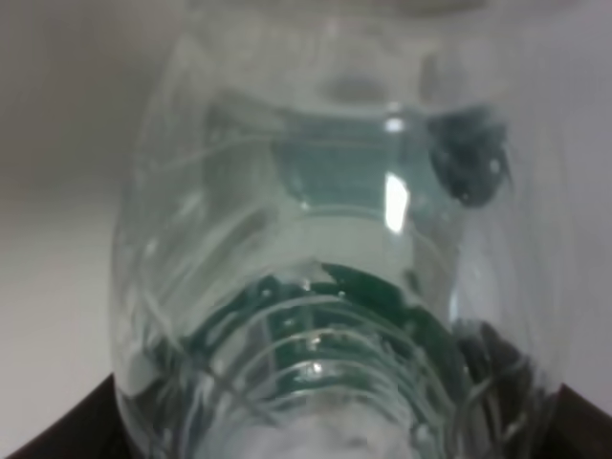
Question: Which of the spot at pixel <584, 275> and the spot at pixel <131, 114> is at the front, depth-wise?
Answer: the spot at pixel <131, 114>

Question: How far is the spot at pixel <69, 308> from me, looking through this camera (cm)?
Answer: 21.3cm

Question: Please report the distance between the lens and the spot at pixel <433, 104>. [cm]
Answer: 29.8cm

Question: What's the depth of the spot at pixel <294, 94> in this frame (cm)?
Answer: 28.6cm

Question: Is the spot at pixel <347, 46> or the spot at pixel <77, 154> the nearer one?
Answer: the spot at pixel <77, 154>

